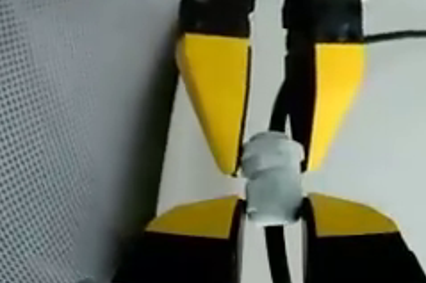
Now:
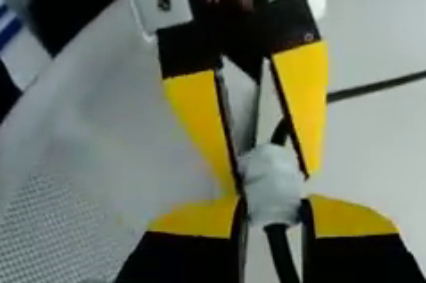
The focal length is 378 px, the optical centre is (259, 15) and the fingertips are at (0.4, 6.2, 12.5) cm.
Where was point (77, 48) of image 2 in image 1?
out of view
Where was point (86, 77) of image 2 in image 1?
out of view
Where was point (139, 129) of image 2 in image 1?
[64, 7]
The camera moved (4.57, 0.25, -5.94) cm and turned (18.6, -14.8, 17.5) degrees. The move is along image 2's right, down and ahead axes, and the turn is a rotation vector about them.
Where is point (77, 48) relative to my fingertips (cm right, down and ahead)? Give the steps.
In image 1: out of view, so can't triangulate
Depth by eye ≈ 28.7 cm
Right of the camera ≈ -15.1 cm
Down from the camera ≈ 2.8 cm
From the fingertips = (right, down, depth) - fingertips = (-15.1, 2.8, 28.7) - (0.4, 6.2, 12.5) = (-15.5, -3.4, 16.2) cm
Between the fingers? no
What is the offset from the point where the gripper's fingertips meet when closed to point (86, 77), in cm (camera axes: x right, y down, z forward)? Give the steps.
In image 1: out of view, so can't triangulate
Depth by eye ≈ 28.0 cm
Right of the camera ≈ -14.0 cm
Down from the camera ≈ 5.0 cm
From the fingertips = (right, down, depth) - fingertips = (-14.0, 5.0, 28.0) - (0.4, 6.2, 12.5) = (-14.4, -1.2, 15.5) cm
Between the fingers? no
